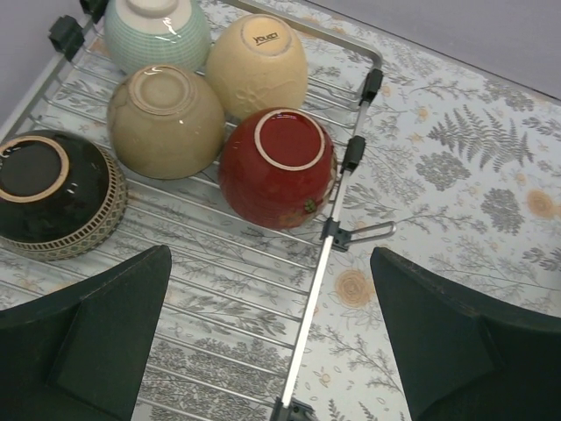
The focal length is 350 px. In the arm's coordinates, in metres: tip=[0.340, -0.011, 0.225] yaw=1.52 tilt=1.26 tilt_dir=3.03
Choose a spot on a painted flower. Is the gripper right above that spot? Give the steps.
Painted flower: pixel (355, 291)
Where the gripper would land: (232, 307)
Gap right in the picture ≈ 0.127 m
Gap up in the picture ≈ 0.019 m
Picture right, in the arm's axes = (cos(yaw), sin(yaw)) = (cos(1.52), sin(1.52)) = (0.051, 0.999)
Picture up, in the arm's axes = (-sin(yaw), cos(yaw)) = (-0.999, 0.051)
Move = gap right × picture right + gap up × picture up = 0.127 × (0.051, 0.999) + 0.019 × (-0.999, 0.051) = (-0.013, 0.128) m
Target = tip + move = (0.340, -0.011) + (-0.013, 0.128) = (0.327, 0.117) m
Distance to move = √((-0.013)² + 0.128²) = 0.129 m
Lined up (within 0.02 m)? 0.129 ≥ 0.02, so no
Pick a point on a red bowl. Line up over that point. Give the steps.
Red bowl: pixel (277, 173)
Where the gripper would land: (232, 307)
Gap right in the picture ≈ 0.023 m
Gap up in the picture ≈ 0.093 m
Picture right, in the arm's axes = (cos(yaw), sin(yaw)) = (cos(1.52), sin(1.52)) = (0.051, 0.999)
Picture up, in the arm's axes = (-sin(yaw), cos(yaw)) = (-0.999, 0.051)
Move = gap right × picture right + gap up × picture up = 0.023 × (0.051, 0.999) + 0.093 × (-0.999, 0.051) = (-0.092, 0.028) m
Target = tip + move = (0.340, -0.011) + (-0.092, 0.028) = (0.248, 0.017) m
Distance to move = √((-0.092)² + 0.028²) = 0.096 m
Lined up to begin with (within 0.02 m)? 0.096 ≥ 0.02, so no
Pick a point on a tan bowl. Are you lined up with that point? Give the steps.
Tan bowl: pixel (166, 122)
Where the gripper would land: (232, 307)
Gap right in the picture ≈ -0.068 m
Gap up in the picture ≈ 0.134 m
Picture right, in the arm's axes = (cos(yaw), sin(yaw)) = (cos(1.52), sin(1.52)) = (0.051, 0.999)
Picture up, in the arm's axes = (-sin(yaw), cos(yaw)) = (-0.999, 0.051)
Move = gap right × picture right + gap up × picture up = -0.068 × (0.051, 0.999) + 0.134 × (-0.999, 0.051) = (-0.137, -0.061) m
Target = tip + move = (0.340, -0.011) + (-0.137, -0.061) = (0.203, -0.072) m
Distance to move = √((-0.137)² + (-0.061)²) = 0.150 m
Lined up (within 0.02 m)? 0.150 ≥ 0.02, so no
